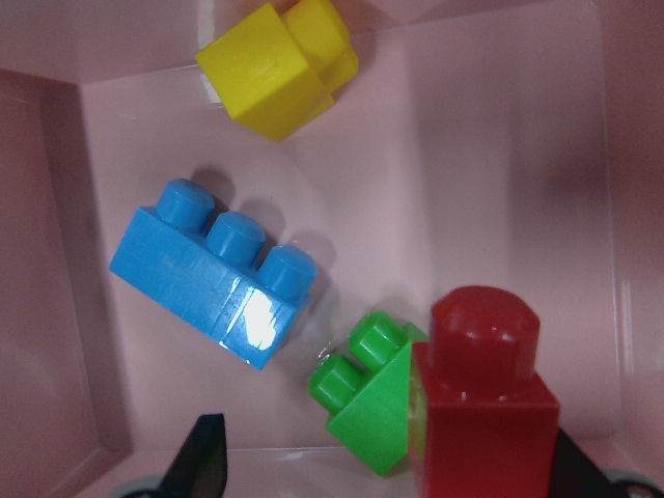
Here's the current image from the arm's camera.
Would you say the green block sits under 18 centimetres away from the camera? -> no
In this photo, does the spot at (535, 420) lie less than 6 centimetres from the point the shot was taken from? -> no
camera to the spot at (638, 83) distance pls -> 20 centimetres
